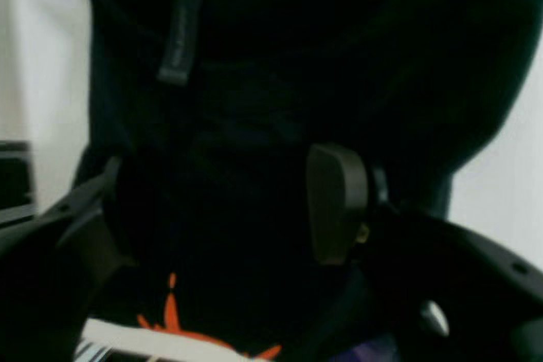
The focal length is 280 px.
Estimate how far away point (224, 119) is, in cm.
13.8
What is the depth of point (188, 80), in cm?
13.6
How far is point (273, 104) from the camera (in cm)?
13.3
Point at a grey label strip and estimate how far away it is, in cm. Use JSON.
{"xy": [179, 38], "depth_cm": 13.0}
